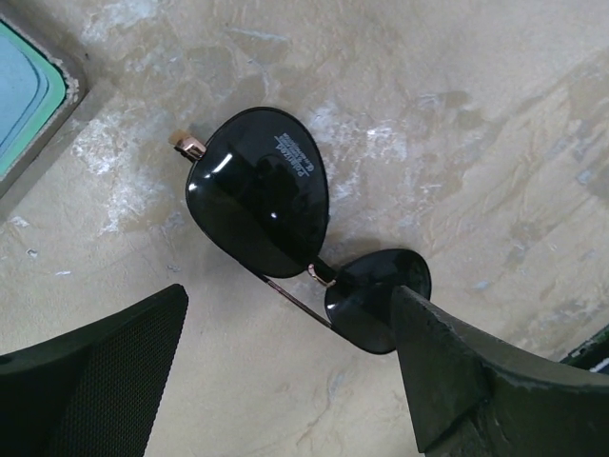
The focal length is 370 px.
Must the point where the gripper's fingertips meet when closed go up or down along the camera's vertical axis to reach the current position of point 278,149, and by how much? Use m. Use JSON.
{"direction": "up", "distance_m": 0.055}

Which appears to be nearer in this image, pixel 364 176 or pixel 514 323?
pixel 364 176

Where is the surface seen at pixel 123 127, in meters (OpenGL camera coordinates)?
(-0.068, 0.038, -0.134)

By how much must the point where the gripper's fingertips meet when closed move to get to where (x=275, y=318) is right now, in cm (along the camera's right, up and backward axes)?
(-0.9, -1.9, -3.8)

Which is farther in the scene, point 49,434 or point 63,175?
point 63,175

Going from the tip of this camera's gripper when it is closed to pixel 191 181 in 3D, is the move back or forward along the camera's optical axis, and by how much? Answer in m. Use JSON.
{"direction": "back", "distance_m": 0.019}

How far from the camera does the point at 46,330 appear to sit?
16.2cm

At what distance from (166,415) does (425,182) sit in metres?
0.182

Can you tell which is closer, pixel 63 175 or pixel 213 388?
pixel 63 175

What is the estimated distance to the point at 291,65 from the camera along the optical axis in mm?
137

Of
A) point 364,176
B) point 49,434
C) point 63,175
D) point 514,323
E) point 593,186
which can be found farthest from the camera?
point 514,323

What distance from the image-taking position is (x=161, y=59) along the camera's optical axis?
127 millimetres

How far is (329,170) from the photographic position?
15.9cm

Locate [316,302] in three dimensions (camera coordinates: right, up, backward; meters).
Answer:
(0.004, -0.036, -0.187)

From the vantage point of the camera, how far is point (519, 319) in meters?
0.228

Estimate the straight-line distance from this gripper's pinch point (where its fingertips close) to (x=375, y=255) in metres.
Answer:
0.047

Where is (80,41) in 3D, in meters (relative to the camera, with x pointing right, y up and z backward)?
(-0.075, 0.063, -0.120)

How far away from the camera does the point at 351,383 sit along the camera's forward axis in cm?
22.0

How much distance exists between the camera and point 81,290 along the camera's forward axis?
0.158m

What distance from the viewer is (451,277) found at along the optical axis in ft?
0.657

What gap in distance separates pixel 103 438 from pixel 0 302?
105 mm

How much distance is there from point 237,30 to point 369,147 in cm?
6.8

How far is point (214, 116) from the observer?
13.9cm

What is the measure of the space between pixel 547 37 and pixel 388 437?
0.247 meters

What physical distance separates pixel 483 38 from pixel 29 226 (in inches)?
7.65

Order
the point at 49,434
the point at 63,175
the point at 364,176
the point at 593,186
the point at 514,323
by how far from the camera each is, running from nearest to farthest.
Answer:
the point at 49,434
the point at 63,175
the point at 364,176
the point at 593,186
the point at 514,323

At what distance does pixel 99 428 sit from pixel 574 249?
241 millimetres
